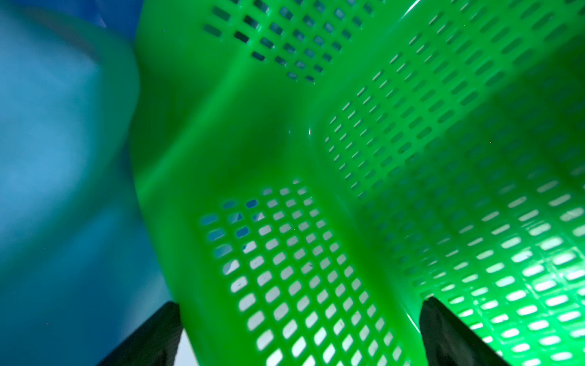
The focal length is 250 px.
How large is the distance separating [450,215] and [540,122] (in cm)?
5.8

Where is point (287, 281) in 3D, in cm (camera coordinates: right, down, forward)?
(-0.3, 5.0, 13.5)

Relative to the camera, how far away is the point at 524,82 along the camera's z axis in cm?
11.6

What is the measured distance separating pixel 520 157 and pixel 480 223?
37 mm

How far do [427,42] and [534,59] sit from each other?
0.048 meters

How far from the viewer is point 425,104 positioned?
13.7 centimetres

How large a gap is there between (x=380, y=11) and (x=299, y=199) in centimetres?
11.1

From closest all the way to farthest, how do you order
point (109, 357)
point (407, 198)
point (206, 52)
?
point (109, 357) < point (206, 52) < point (407, 198)

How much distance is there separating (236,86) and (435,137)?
4.41 inches

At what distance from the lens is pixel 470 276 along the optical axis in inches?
5.43

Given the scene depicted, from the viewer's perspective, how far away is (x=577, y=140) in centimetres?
10.9

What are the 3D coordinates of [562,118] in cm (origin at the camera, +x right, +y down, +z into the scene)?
(12.6, -2.8, 11.1)

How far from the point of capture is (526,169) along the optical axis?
4.71 inches

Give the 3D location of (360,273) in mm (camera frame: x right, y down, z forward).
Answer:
(43, 53, 157)

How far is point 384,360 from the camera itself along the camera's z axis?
13.9cm

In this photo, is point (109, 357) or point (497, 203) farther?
point (497, 203)

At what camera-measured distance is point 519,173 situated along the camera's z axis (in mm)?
121

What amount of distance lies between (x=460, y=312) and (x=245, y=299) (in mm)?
122

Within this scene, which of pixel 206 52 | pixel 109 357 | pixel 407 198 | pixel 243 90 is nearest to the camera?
pixel 109 357

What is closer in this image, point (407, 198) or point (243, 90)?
point (243, 90)

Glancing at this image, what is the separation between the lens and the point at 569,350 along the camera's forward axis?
0.391ft

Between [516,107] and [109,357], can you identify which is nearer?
[109,357]

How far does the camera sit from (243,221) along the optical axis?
0.140m
